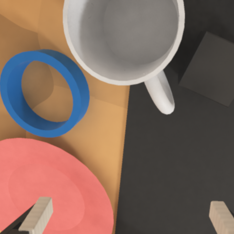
Please report the distance between the fingertips and the roll of tape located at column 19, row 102. In cm, please. A rough figure will do. Answer: 20
How far back from the lens is the plate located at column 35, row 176 in cm? A rough figure will do. Answer: 30
tool tip to the mug, in tool frame
In cm, please. A rough figure will do. Answer: 0 to the left, 8 up and 12 forward
